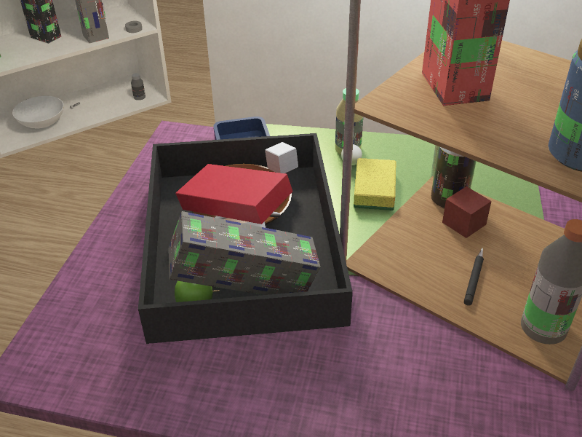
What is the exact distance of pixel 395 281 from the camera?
1085 mm

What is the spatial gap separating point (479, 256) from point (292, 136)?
15.78 inches

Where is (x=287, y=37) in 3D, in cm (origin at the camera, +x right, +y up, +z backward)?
(-0.8, 42.8, -163.8)

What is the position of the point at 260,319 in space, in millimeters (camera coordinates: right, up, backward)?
(-43, -145, -996)

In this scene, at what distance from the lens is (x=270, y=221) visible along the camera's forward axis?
1.150 m

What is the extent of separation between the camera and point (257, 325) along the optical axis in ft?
3.294

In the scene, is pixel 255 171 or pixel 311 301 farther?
pixel 255 171

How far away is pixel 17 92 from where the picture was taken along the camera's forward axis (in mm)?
2633

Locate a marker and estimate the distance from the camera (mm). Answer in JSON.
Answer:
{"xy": [473, 279], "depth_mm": 1069}

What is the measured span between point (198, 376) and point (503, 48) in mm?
658

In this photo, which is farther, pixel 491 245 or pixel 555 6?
pixel 555 6

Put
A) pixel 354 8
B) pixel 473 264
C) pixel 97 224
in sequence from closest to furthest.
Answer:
pixel 354 8 → pixel 473 264 → pixel 97 224

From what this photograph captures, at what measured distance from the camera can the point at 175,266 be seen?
0.955m

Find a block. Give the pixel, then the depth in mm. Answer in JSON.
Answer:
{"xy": [466, 212], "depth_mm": 1129}

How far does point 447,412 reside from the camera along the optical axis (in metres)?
0.916

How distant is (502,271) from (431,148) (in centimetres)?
35.2

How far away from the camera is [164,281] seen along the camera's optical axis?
109.7cm

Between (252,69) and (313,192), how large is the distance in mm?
576

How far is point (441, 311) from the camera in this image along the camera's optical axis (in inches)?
40.84
